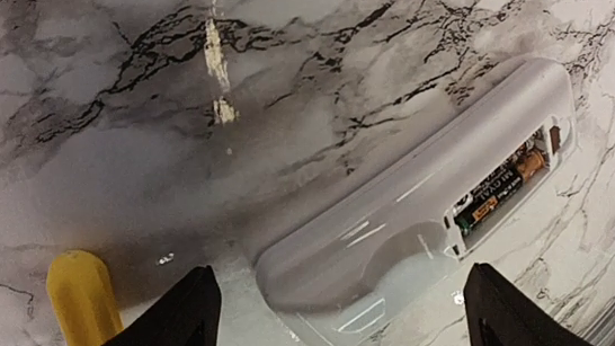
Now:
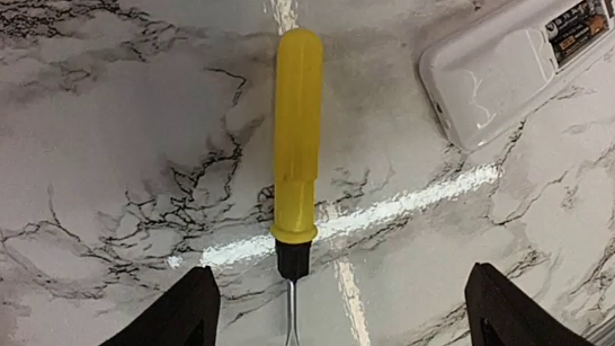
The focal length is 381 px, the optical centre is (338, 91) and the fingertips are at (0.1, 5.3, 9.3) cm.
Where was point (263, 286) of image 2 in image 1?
out of view
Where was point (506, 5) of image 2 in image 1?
[398, 162]
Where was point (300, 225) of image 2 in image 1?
out of view
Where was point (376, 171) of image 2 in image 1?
out of view
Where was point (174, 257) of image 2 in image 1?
out of view
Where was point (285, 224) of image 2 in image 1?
out of view
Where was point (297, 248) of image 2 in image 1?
out of view
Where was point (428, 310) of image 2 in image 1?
out of view
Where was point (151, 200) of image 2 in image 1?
out of view
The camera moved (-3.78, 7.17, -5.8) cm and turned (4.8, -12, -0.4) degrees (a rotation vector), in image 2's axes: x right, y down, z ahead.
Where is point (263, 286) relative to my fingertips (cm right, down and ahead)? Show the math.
Match in image 1: out of view, so can't triangulate
Depth by eye ≈ 15.6 cm
Right of the camera ≈ -3.4 cm
Down from the camera ≈ 8.9 cm
From the fingertips = (right, down, depth) − fingertips = (-3.4, 8.9, 15.6) − (0.1, 5.3, 9.3) = (-3.5, 3.6, 6.3) cm
If I closed now, would that point be between the fingertips? no
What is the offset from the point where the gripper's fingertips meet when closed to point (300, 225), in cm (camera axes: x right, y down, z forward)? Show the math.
Match in image 1: out of view, so can't triangulate
Depth by eye ≈ 14.0 cm
Right of the camera ≈ -1.5 cm
Down from the camera ≈ 5.2 cm
From the fingertips = (right, down, depth) − fingertips = (-1.5, 5.2, 14.0) − (0.1, 5.3, 9.3) = (-1.6, -0.1, 4.7) cm
If I closed now, would that point be between the fingertips? no
